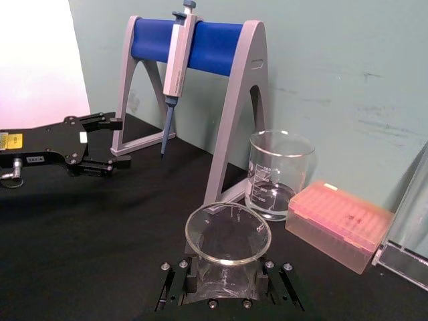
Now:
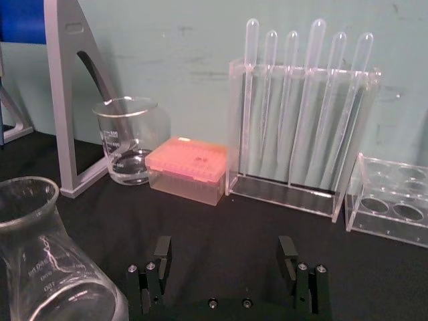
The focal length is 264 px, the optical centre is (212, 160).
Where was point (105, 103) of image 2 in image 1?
[259, 133]
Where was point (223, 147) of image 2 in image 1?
[377, 208]
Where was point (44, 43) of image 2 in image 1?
[226, 75]
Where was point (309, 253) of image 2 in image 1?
out of view
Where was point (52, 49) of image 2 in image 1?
[233, 83]
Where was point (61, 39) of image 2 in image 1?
[244, 75]
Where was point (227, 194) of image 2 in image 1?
[373, 264]
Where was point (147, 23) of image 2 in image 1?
[324, 63]
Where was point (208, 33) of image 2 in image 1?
[399, 84]
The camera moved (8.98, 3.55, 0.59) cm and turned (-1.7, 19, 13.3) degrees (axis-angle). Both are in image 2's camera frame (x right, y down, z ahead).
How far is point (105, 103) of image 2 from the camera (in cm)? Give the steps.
Match in image 1: (259, 133)
Lens distortion: small
Without the rotation = (259, 133) rotated by (1.7, -19, -13.3) degrees = (163, 125)
Parallax in x = 163 − 105 = 58 px
Pixels from centre = 163 − 212 = -49 px
Depth = (focal length × move right − pixels from centre × move ahead) / parallax = (264 × 8.98 − (-49) × 0.59) / 58 = (2370.72 − (-28.91)) / 58 = 2399.63 / 58 = 41.4 cm
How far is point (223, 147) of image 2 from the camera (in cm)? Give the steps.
Match in image 1: (377, 208)
Lens distortion: small
Without the rotation = (377, 208) rotated by (1.7, -19, -13.3) degrees = (278, 170)
Parallax in x = 278 − 223 = 55 px
Pixels from centre = 278 − 212 = 66 px
Depth = (focal length × move right − pixels from centre × move ahead) / parallax = (264 × 8.98 − 66 × 0.59) / 55 = (2370.72 − 38.94) / 55 = 2331.78 / 55 = 42.4 cm
